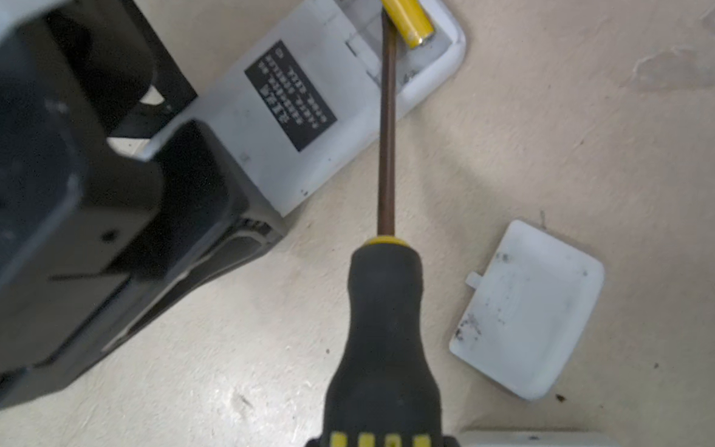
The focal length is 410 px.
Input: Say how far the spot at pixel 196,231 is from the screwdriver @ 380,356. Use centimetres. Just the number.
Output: 4.3
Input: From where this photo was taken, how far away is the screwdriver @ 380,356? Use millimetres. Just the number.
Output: 84
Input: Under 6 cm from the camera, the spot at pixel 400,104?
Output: No
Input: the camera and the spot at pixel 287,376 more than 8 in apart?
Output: No
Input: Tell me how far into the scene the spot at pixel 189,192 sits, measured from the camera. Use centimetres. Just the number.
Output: 8.1
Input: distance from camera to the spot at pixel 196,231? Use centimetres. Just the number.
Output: 8.1
